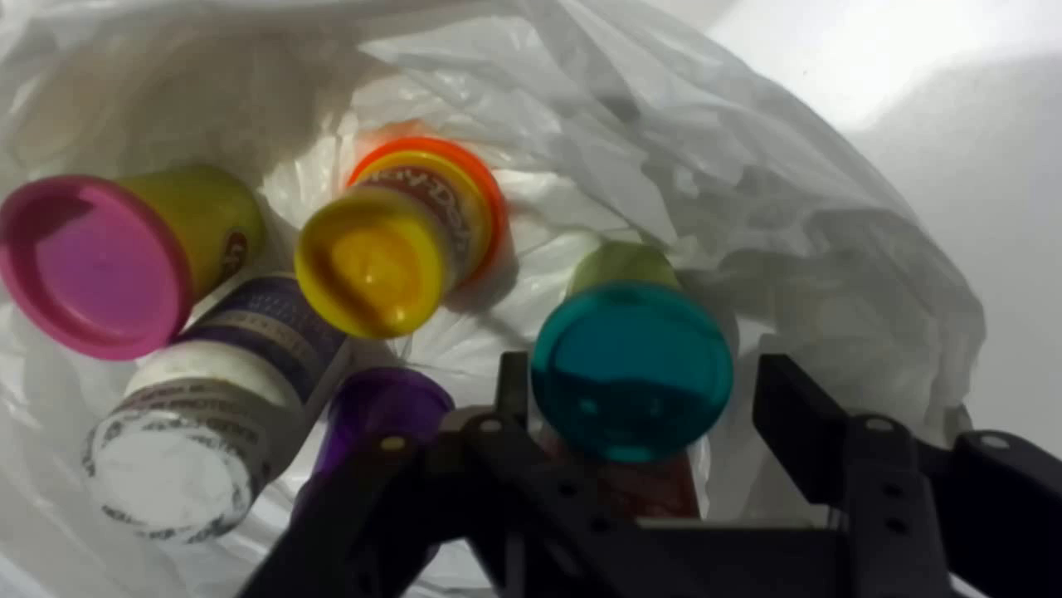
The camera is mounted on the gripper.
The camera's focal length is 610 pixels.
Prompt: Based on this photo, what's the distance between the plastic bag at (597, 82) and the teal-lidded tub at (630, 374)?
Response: roughly 2.7 in

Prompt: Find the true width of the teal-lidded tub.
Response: My estimate is 1.9 in.

